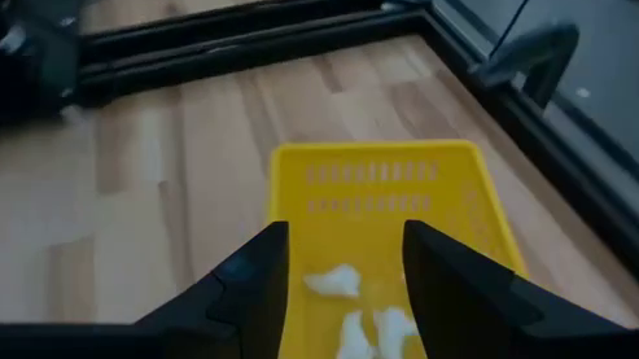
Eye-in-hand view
(1) Is the surface at x=318, y=113 out past 0.7 m from the camera? Yes or no?
Solution: no
(2) Looking at this photo, what's the depth of the surface at x=542, y=148?
Solution: 0.288 m
(3) Give me the depth of the surface at x=389, y=192.
Solution: 0.253 m
(4) Could you figure out which of the surface at x=58, y=232 and the surface at x=283, y=289 is farther away?
Solution: the surface at x=58, y=232
